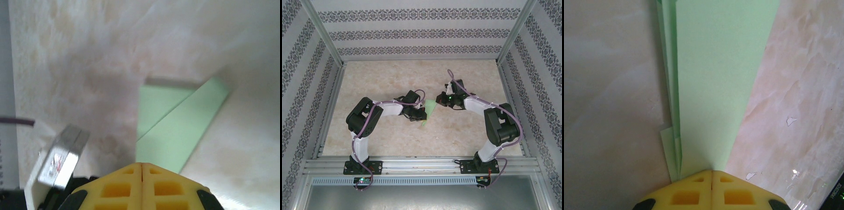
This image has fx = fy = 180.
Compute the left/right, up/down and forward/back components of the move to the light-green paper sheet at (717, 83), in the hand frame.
Right: 0.3 cm, up: 4.8 cm and forward: 0.8 cm
